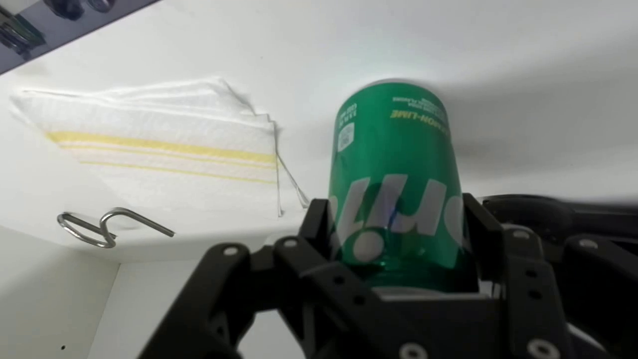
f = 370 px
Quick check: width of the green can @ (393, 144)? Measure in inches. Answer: 2.1
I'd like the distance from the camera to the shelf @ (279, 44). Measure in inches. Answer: 6.3
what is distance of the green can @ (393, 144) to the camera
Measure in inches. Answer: 5.8
